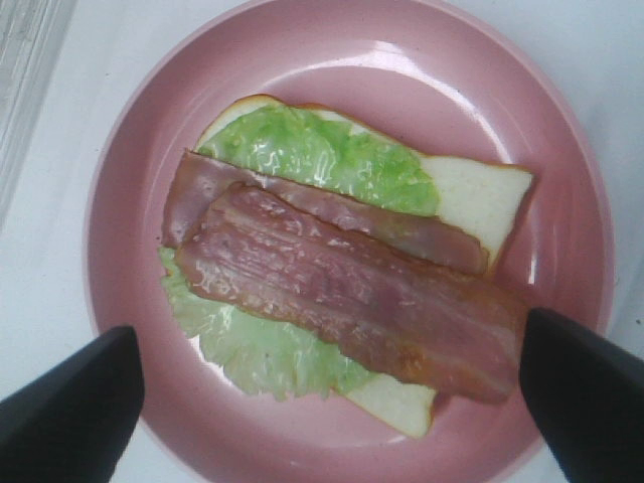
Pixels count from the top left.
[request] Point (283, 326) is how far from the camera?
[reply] The camera is 19.5 centimetres from point (283, 326).
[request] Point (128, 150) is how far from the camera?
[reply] The camera is 22.1 centimetres from point (128, 150).
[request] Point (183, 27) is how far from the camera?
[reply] The camera is 24.9 centimetres from point (183, 27).
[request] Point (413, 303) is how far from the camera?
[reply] The camera is 18.1 centimetres from point (413, 303).
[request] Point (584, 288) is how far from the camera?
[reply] The camera is 18.0 centimetres from point (584, 288).
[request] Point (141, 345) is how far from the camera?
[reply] The camera is 22.6 centimetres from point (141, 345).
